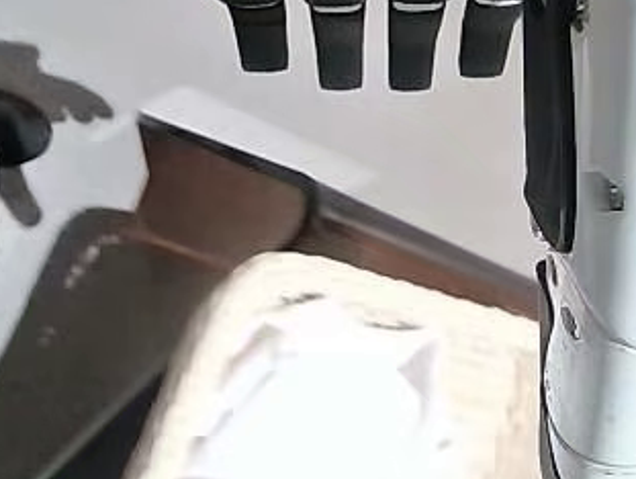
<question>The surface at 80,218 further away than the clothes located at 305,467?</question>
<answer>yes</answer>
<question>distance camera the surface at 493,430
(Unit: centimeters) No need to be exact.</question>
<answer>about 53 cm</answer>
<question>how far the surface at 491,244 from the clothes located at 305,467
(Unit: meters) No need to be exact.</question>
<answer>about 0.68 m</answer>
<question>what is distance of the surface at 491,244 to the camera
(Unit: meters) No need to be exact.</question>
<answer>about 1.01 m</answer>
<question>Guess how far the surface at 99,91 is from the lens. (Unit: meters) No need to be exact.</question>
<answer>about 0.67 m</answer>
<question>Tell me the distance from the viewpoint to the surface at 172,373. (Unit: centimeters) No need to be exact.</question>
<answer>about 34 cm</answer>
